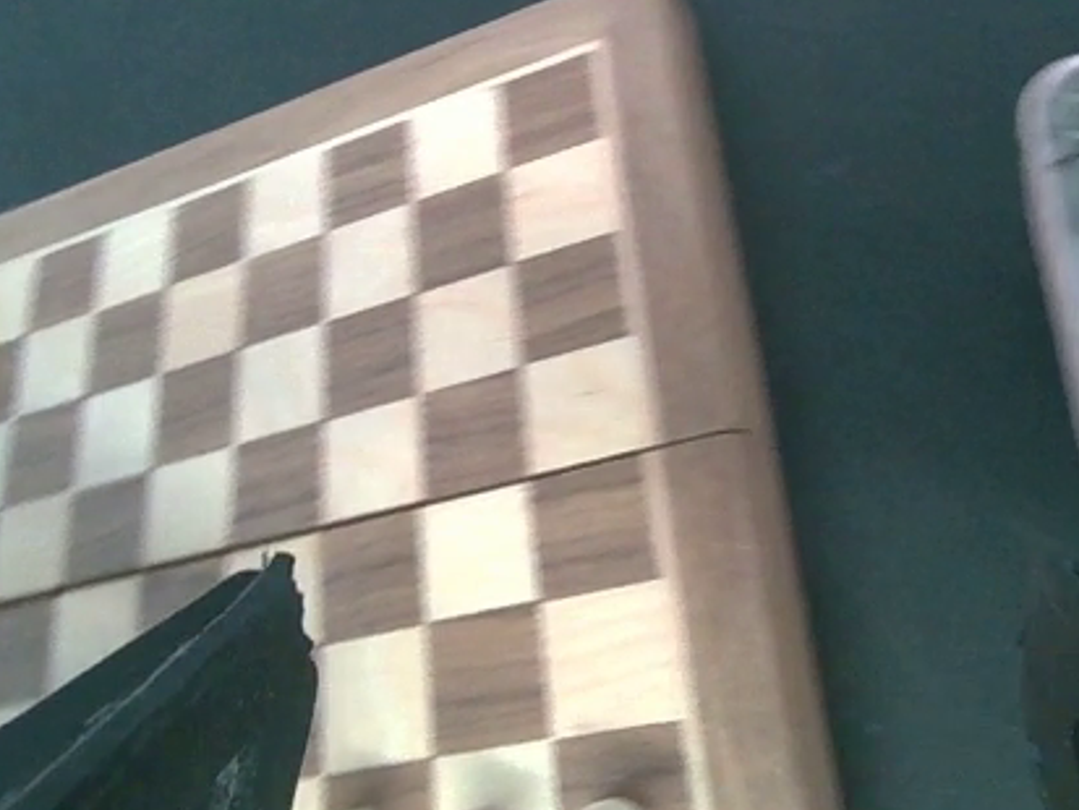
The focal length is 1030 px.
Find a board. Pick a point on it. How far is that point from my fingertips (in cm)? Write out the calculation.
Where the fingertips would meet: pixel (664, 623), depth ≈ 9.6 cm
Board: pixel (403, 330), depth ≈ 28.0 cm
Forward = object depth − fingertip depth = 28.0 − 9.6 = 18.4 cm
Right of the fingertips ≈ -6.6 cm
Down from the fingertips ≈ -1.6 cm
Distance = √(forward² + right² + down²) = √(18.4² + (-6.6)² + (-1.6)²) = 19.6 cm
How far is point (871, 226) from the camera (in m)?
0.265
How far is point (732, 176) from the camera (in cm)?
28.7
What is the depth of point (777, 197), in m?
0.279
